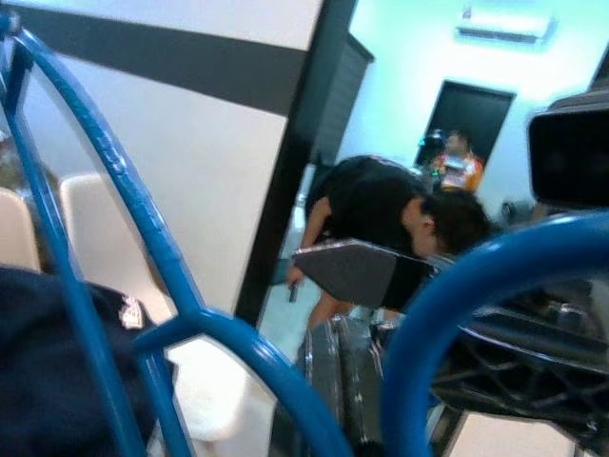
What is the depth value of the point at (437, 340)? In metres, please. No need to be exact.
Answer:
Close to 0.05 m.
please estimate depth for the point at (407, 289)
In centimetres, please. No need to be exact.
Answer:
I'd say 13 cm.
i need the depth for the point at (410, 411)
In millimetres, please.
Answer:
It's 62 mm away.
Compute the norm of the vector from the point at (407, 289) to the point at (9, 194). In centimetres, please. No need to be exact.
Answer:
~88 cm
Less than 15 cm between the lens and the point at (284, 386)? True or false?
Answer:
True.
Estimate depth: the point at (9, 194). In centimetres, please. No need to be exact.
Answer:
Roughly 75 cm.
